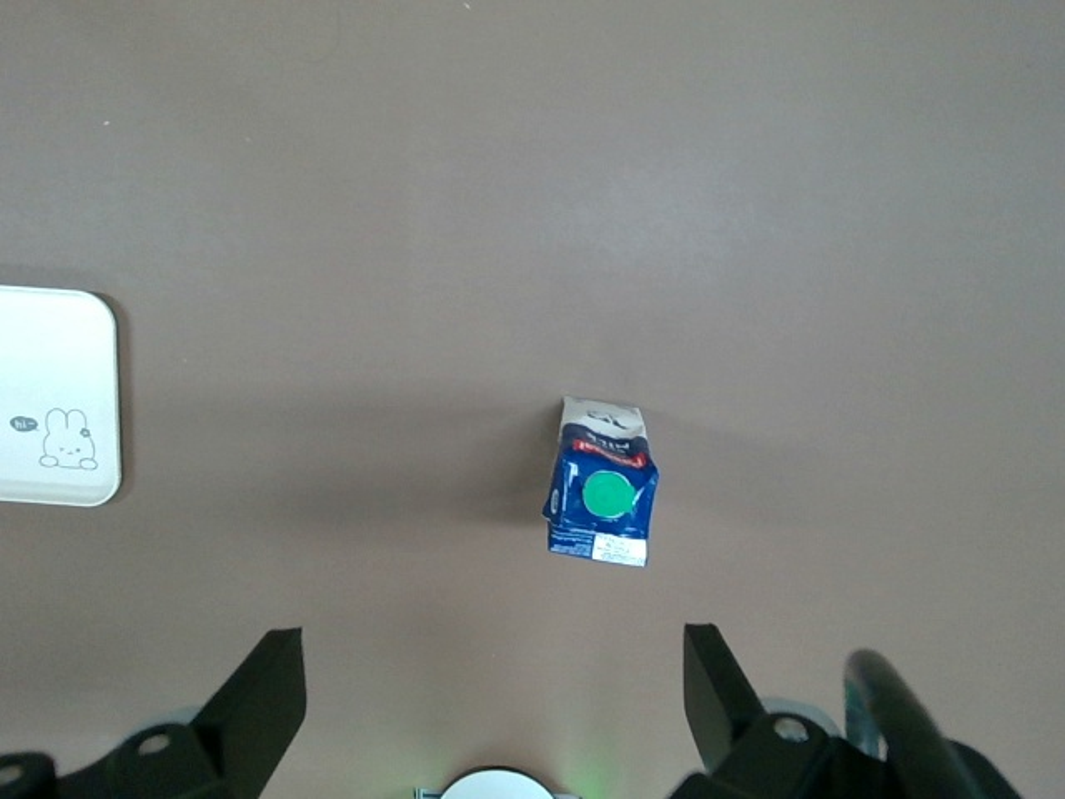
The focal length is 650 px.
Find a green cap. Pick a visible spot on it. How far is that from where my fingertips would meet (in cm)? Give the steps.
Where the fingertips would meet: pixel (494, 636), depth ≈ 16.4 cm
Green cap: pixel (608, 491), depth ≈ 44.9 cm
Ahead = object depth − fingertip depth = 44.9 − 16.4 = 28.5 cm
Right of the fingertips ≈ 6.1 cm
Down from the fingertips ≈ 0.3 cm
Straight-line distance = √(ahead² + right² + down²) = √(28.5² + 6.1² + 0.3²) = 29.1 cm
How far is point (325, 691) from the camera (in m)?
0.697
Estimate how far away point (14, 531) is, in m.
0.675
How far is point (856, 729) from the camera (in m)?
0.123
